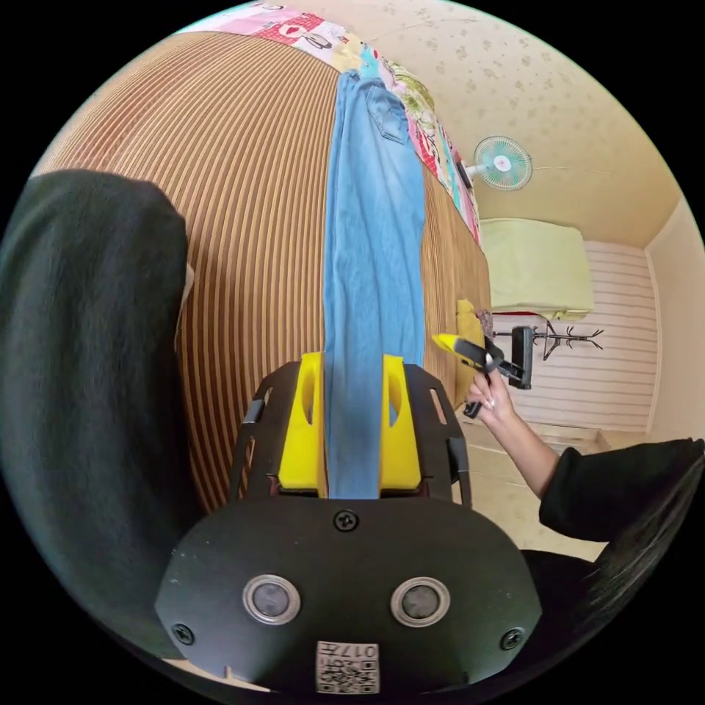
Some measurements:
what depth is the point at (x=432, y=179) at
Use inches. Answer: Depth: 21.3 inches.
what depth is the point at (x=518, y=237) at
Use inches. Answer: Depth: 64.8 inches.
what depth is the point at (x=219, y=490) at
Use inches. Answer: Depth: 6.6 inches.
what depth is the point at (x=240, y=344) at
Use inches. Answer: Depth: 7.4 inches.
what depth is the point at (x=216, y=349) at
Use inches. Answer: Depth: 6.7 inches.
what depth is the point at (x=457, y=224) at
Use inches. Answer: Depth: 28.8 inches.
